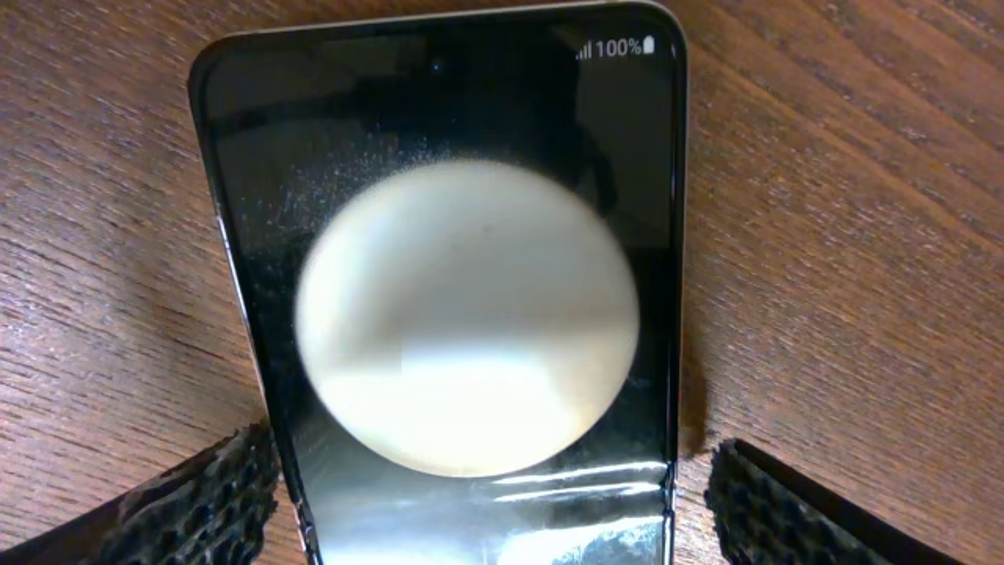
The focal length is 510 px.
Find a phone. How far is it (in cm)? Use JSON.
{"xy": [535, 93], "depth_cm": 7.5}
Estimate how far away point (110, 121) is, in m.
0.082
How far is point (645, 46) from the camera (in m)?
0.074
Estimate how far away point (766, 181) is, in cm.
9.1
